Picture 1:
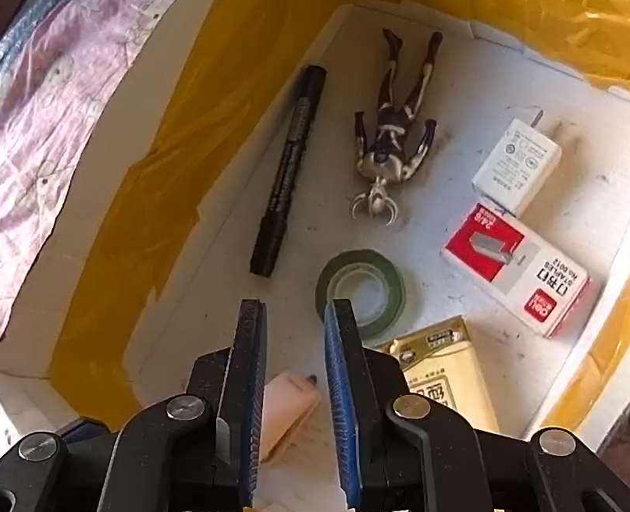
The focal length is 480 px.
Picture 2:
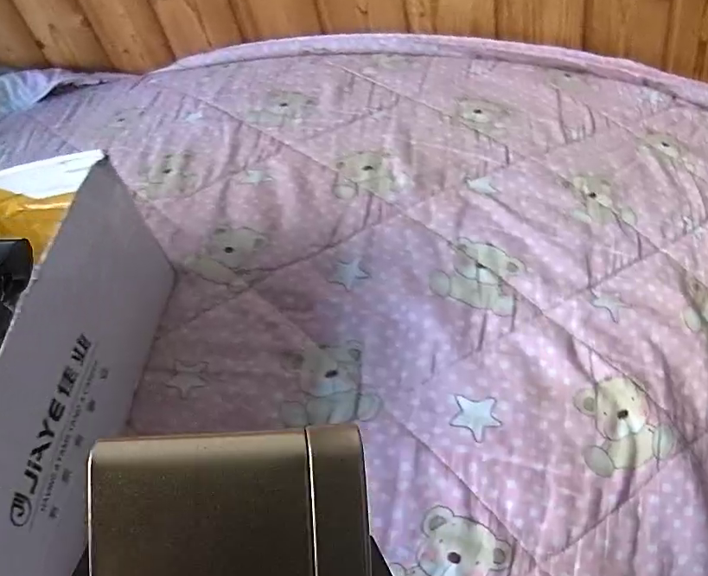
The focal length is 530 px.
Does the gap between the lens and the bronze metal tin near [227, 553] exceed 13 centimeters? no
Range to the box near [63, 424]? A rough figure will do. approximately 24 centimeters
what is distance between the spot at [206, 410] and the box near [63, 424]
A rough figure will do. approximately 9 centimeters
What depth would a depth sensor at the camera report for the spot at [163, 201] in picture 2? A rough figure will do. approximately 43 centimeters
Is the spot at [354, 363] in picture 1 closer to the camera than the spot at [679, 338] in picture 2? yes
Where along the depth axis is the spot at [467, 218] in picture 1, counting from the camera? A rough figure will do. approximately 24 centimeters
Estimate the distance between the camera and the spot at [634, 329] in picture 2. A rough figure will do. approximately 31 centimeters
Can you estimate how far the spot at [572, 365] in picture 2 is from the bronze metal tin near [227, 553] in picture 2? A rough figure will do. approximately 27 centimeters
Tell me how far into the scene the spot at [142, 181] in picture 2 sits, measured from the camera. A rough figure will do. approximately 45 centimeters
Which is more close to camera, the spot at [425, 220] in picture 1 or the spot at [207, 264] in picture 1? the spot at [425, 220] in picture 1
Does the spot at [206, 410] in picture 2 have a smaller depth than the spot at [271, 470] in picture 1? no
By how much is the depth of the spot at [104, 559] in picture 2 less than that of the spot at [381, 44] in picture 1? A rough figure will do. 21 centimeters
